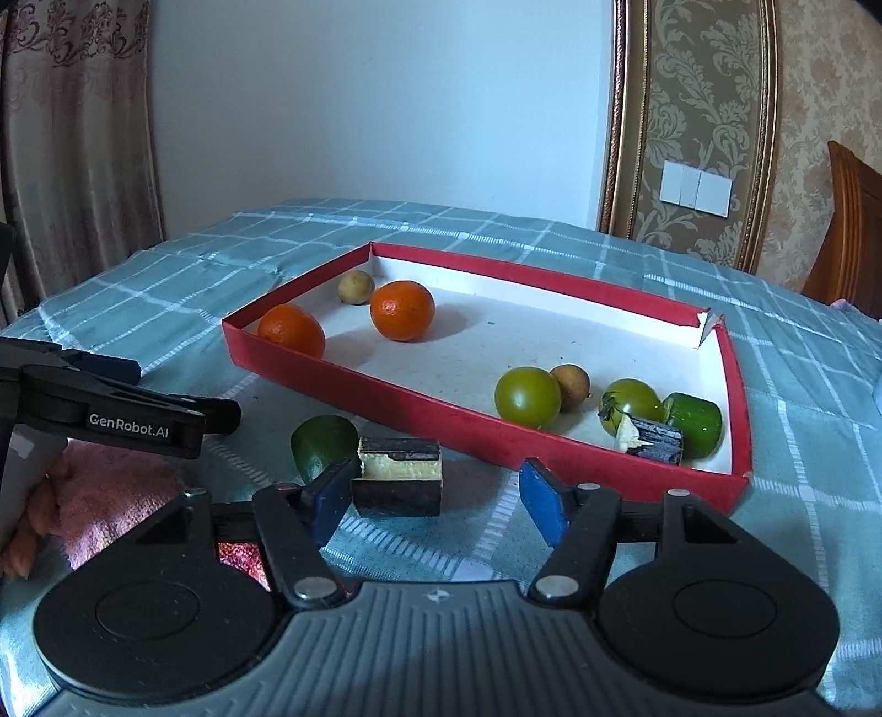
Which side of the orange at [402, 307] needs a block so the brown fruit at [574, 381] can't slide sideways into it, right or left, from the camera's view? right
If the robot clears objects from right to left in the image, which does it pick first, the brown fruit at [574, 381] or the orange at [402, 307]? the brown fruit
